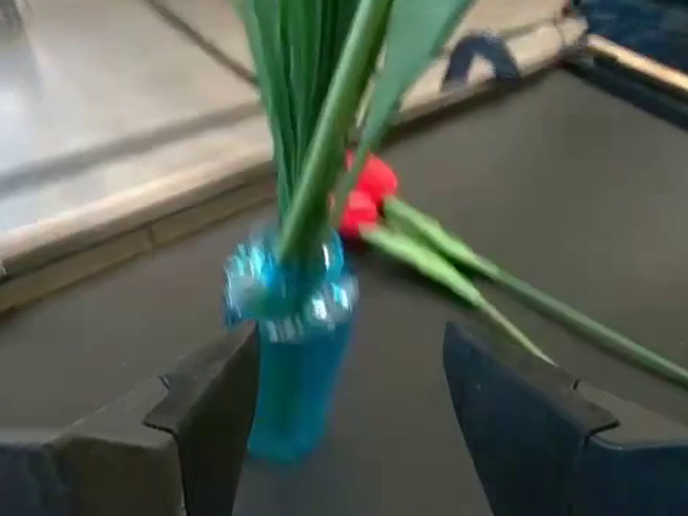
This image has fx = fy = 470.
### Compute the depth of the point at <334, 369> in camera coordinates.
210 mm.

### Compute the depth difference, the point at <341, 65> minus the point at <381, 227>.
-257 mm.

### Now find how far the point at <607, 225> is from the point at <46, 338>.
456 mm.

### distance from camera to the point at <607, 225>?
434 mm.

